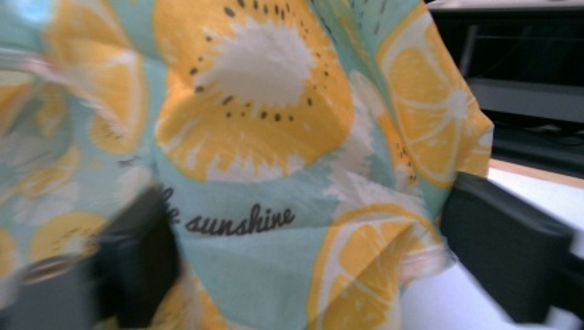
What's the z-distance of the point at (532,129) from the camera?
~1741 mm
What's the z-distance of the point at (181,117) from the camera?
~62 mm
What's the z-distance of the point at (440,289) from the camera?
~228 mm
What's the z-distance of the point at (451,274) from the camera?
~238 mm
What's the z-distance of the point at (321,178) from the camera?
~74 mm
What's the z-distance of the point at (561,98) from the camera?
~1324 mm
